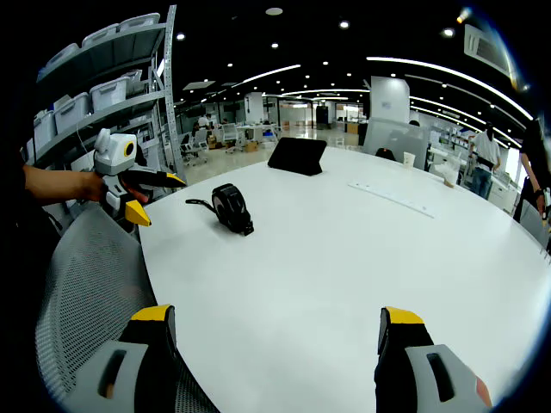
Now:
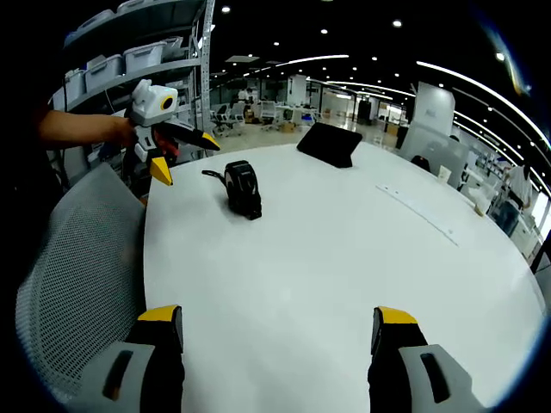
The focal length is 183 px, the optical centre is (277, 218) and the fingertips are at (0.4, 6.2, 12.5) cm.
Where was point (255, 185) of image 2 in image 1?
[243, 204]
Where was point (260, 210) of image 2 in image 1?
[251, 225]
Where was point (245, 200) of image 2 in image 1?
[236, 219]
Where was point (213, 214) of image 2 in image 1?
[207, 237]
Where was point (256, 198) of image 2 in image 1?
[245, 215]
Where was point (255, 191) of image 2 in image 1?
[243, 209]
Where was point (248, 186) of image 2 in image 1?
[238, 205]
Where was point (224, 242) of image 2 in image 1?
[226, 259]
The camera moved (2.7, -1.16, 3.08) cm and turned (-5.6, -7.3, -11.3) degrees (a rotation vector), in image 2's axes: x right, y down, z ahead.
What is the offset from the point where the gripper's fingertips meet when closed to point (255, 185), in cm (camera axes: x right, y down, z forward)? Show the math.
Match in image 1: (243, 204)
Lens distortion: small
Without the rotation = (243, 204) rotated by (5.6, 7.3, 11.3) degrees = (271, 182)
Parallax in x = 271 - 255 = 16 px
Pixels from centre = 271 - 277 = -6 px
Depth = (focal length * move right - pixels from centre * move ahead) / parallax = (183 * 2.7 - (-6) * 3.08) / 16 = (494.1 - (-18.48)) / 16 = 512.58 / 16 = 32.0 cm
Right of the camera ~ -4.0 cm
Down from the camera ~ -5.9 cm
Offset = (right, down, depth) - fingertips = (-4.0, -5.9, 32.0) - (0.4, 6.2, 12.5) = (-4.4, -12.1, 19.5) cm
Between the fingers? no
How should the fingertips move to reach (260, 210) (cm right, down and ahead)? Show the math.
Match in image 1: (251, 225)
Lens distortion: small
Without the rotation = (251, 225) rotated by (5.6, 7.3, 11.3) degrees = (275, 204)
Parallax in x = 275 - 260 = 15 px
Pixels from centre = 275 - 277 = -2 px
Depth = (focal length * move right - pixels from centre * move ahead) / parallax = (183 * 2.7 - (-2) * 3.08) / 15 = (494.1 - (-6.16)) / 15 = 500.26 / 15 = 33.4 cm
Right of the camera = (x - centre x) * depth / focal length = (260 - 277) * 33.4 / 183 = -3.1 cm
Down from the camera = (y - centre y) * depth / focal length = (210 - 218) * 33.4 / 183 = -1.5 cm
Offset = (right, down, depth) - fingertips = (-3.1, -1.5, 33.4) - (0.4, 6.2, 12.5) = (-3.5, -7.7, 20.9) cm
Between the fingers? no
